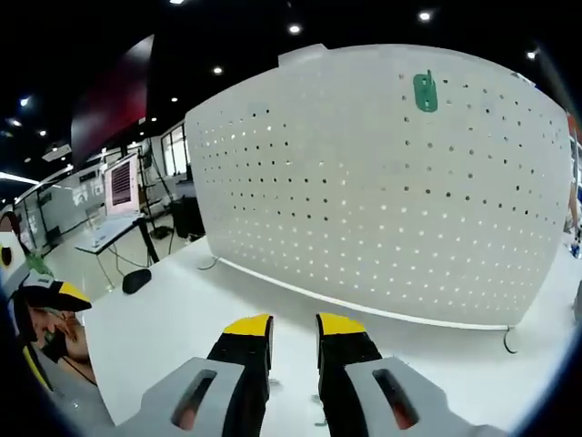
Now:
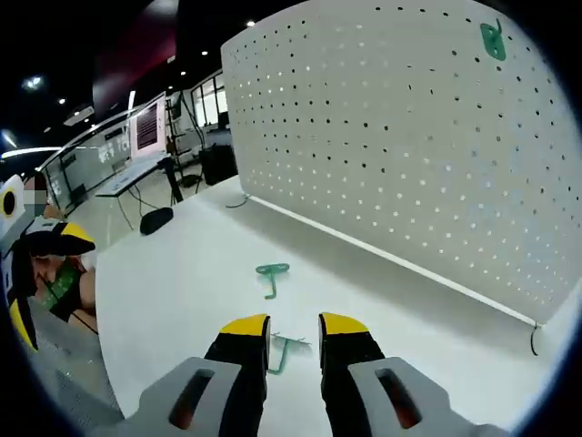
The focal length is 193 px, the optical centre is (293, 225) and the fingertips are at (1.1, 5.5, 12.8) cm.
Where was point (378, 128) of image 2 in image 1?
[336, 183]
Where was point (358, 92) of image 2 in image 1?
[315, 149]
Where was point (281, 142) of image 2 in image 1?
[247, 201]
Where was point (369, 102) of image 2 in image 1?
[325, 158]
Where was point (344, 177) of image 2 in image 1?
[308, 231]
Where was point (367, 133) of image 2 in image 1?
[326, 188]
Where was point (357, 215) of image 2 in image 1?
[324, 264]
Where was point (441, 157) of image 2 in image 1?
[396, 202]
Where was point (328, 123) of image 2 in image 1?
[290, 181]
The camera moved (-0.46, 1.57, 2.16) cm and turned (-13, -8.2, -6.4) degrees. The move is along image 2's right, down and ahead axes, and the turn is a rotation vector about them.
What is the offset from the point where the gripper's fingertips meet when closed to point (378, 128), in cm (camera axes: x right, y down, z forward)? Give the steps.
In image 1: (336, 183)
Lens distortion: too large to triangulate
Estimated depth ≈ 18.2 cm
Right of the camera ≈ 9.5 cm
Down from the camera ≈ -10.8 cm
Offset = (right, down, depth) − fingertips = (9.5, -10.8, 18.2) − (1.1, 5.5, 12.8) = (8.4, -16.3, 5.4) cm
Would closing now pinch that exact spot? no
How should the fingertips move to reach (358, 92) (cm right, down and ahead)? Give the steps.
In image 1: (315, 149)
Lens distortion: too large to triangulate
Estimated depth ≈ 17.1 cm
Right of the camera ≈ 7.3 cm
Down from the camera ≈ -15.0 cm
Offset = (right, down, depth) − fingertips = (7.3, -15.0, 17.1) − (1.1, 5.5, 12.8) = (6.2, -20.5, 4.3) cm
Would closing now pinch that exact spot? no
